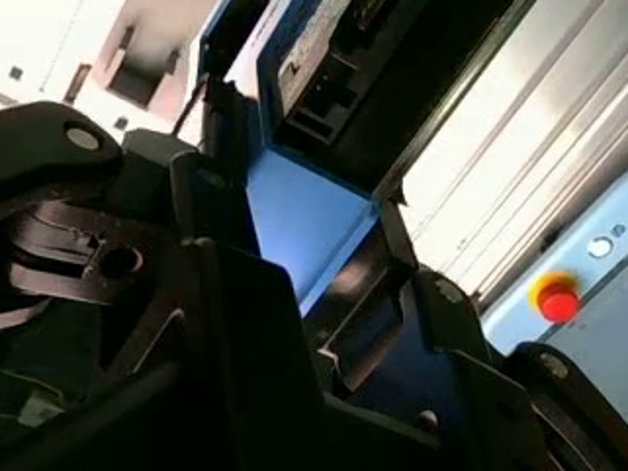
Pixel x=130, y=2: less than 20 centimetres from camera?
no
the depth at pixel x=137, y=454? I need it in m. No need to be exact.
0.07 metres
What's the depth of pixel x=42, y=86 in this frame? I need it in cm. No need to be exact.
52 centimetres
